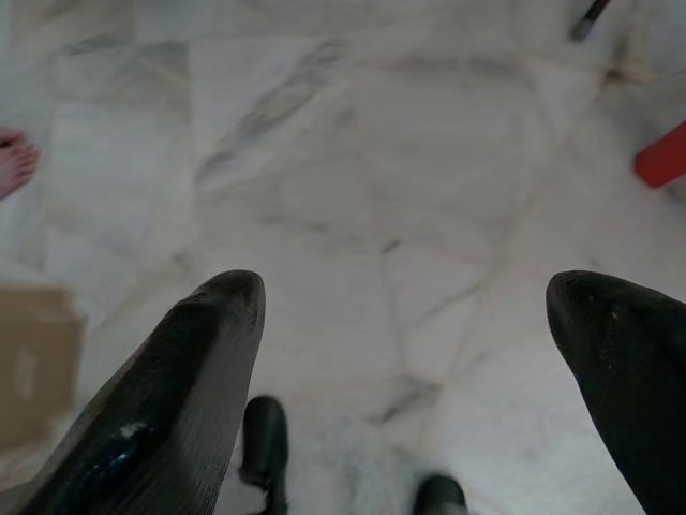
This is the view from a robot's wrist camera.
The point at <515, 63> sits 84.5 centimetres from the camera.
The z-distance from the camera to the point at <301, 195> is 80.3 centimetres.
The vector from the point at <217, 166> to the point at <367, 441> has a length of 55.5 centimetres.
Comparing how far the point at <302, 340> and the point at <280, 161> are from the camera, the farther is the point at <280, 161>.
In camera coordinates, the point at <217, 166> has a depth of 83.6 centimetres.
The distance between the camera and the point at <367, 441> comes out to 64.6 centimetres.
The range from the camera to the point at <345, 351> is 68.3 centimetres.
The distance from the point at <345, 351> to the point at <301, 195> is 29.6 centimetres.
